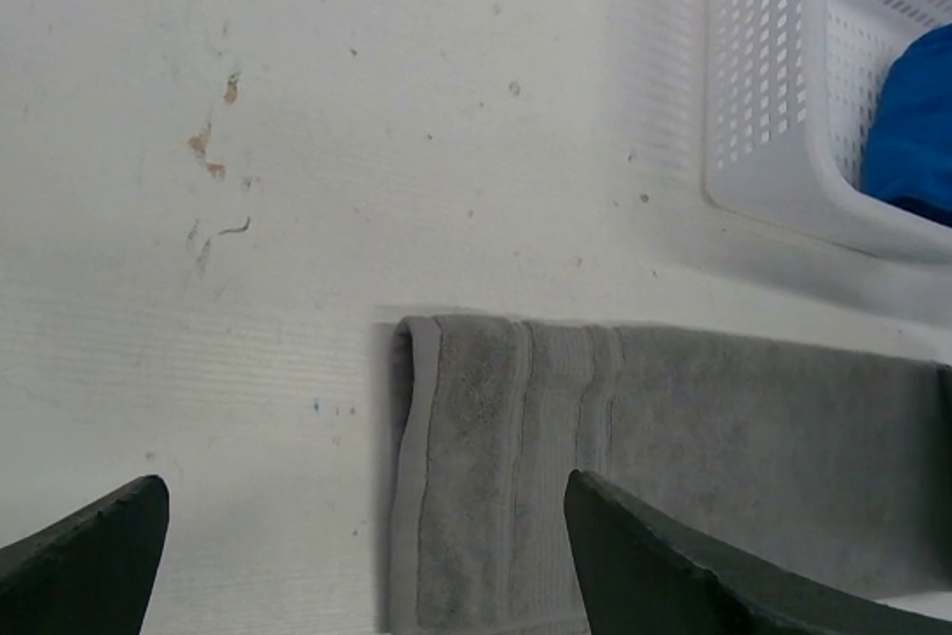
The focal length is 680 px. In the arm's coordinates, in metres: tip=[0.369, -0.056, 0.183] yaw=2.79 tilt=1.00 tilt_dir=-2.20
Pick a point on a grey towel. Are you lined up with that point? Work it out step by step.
Grey towel: at (802, 452)
Where the gripper would land if it went straight down: (229, 459)
Gap right in the picture ≈ 0.392 m
Gap up in the picture ≈ 0.002 m
Picture right, in the arm's axes = (cos(yaw), sin(yaw)) = (cos(2.79), sin(2.79)) = (-0.939, 0.344)
Picture up, in the arm's axes = (-sin(yaw), cos(yaw)) = (-0.344, -0.939)
Move = gap right × picture right + gap up × picture up = 0.392 × (-0.939, 0.344) + 0.002 × (-0.344, -0.939) = (-0.369, 0.133) m
Goal = tip + move = (0.369, -0.056) + (-0.369, 0.133) = (0.000, 0.077) m
Length of the move = √((-0.369)² + 0.133²) = 0.392 m
Lined up (within 0.02 m)? 0.392 ≥ 0.02, so no
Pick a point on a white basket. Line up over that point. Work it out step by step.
White basket: at (809, 23)
Where the gripper would land if it went straight down: (229, 459)
Gap right in the picture ≈ 0.266 m
Gap up in the picture ≈ 0.222 m
Picture right, in the arm's axes = (cos(yaw), sin(yaw)) = (cos(2.79), sin(2.79)) = (-0.939, 0.344)
Picture up, in the arm's axes = (-sin(yaw), cos(yaw)) = (-0.344, -0.939)
Move = gap right × picture right + gap up × picture up = 0.266 × (-0.939, 0.344) + 0.222 × (-0.344, -0.939) = (-0.326, -0.117) m
Goal = tip + move = (0.369, -0.056) + (-0.326, -0.117) = (0.043, -0.173) m
Length of the move = √((-0.326)² + (-0.117)²) = 0.346 m
Already lined up (within 0.02 m)? 0.346 ≥ 0.02, so no
